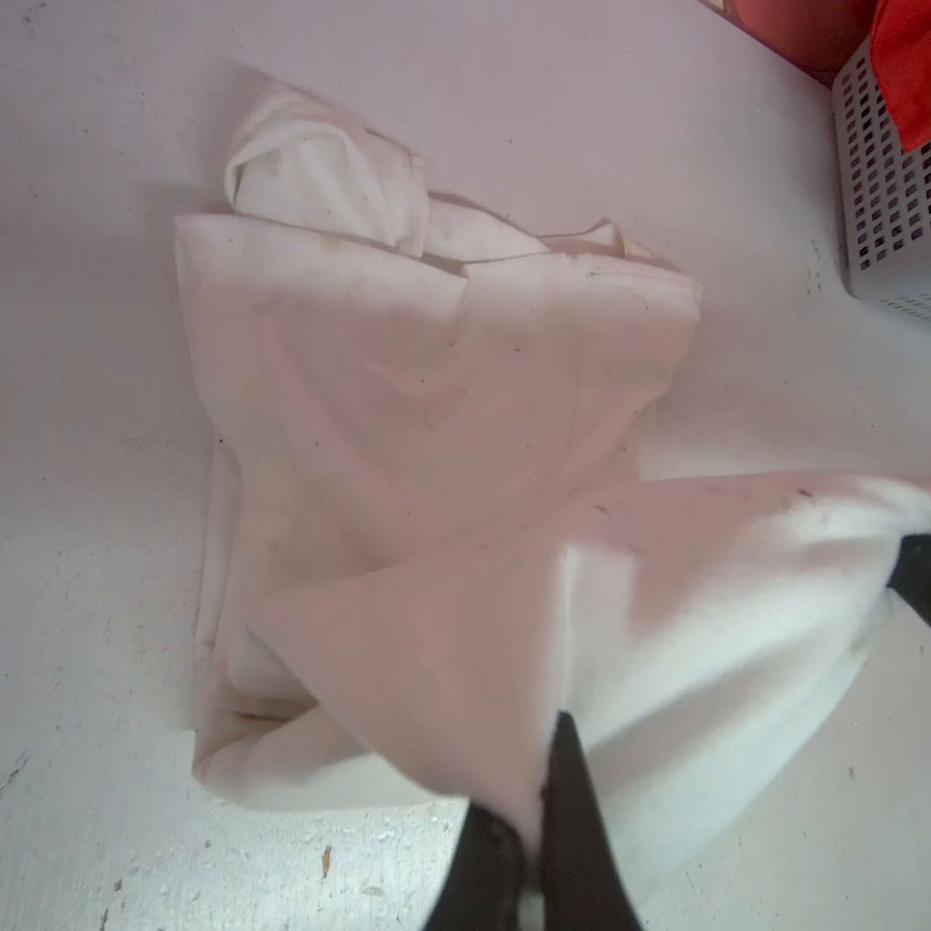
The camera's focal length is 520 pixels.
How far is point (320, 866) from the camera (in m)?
0.198
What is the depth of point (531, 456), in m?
0.265
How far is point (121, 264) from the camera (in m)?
0.193
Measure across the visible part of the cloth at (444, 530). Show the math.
Physical size ≈ 23.2 cm
Opposite edges: (190, 353), (783, 766)
Apparent size = √((783 - 190)² + (766 - 353)²) = 723 px
